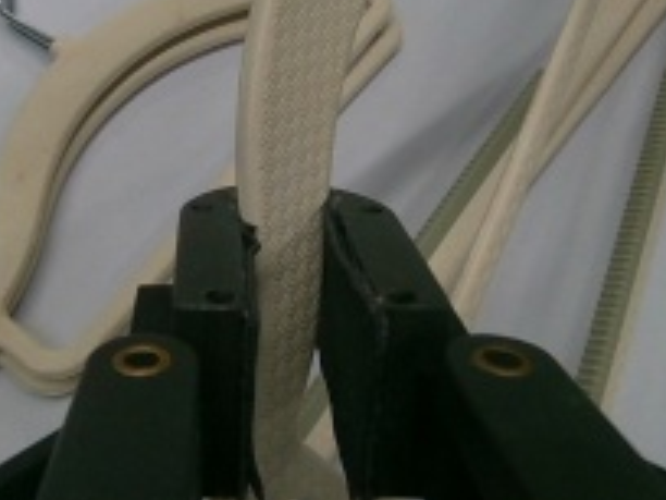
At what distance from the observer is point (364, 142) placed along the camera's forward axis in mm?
207

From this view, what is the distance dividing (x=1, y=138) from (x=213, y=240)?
0.461ft

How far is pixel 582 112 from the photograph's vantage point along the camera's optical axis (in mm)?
217

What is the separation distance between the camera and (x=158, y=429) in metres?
0.06

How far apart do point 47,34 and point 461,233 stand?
14.2 cm

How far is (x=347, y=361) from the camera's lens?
8.4 cm

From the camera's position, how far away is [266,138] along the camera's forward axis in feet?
0.28

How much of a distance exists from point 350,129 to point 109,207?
0.240 feet

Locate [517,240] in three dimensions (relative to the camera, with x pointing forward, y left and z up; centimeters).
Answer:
(19.7, -4.7, 0.3)

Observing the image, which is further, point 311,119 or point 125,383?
point 311,119

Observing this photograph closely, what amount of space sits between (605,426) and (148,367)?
1.63 inches

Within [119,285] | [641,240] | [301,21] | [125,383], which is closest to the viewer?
[125,383]

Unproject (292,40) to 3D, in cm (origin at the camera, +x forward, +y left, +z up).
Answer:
(8.6, 0.5, 2.6)

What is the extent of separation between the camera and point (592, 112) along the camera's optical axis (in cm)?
22.0

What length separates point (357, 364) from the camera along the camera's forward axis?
0.08 meters

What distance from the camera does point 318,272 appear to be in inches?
3.60

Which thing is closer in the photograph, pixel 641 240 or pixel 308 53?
pixel 308 53

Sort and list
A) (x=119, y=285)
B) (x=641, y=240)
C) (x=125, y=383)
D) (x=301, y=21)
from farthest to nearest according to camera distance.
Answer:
(x=641, y=240), (x=119, y=285), (x=301, y=21), (x=125, y=383)

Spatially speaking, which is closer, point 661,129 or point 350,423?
point 350,423

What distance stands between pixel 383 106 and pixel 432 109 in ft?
0.05

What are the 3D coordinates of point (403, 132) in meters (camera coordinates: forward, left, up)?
(0.209, -0.019, 0.034)

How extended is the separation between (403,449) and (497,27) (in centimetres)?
18.3

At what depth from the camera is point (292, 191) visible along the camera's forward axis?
88mm
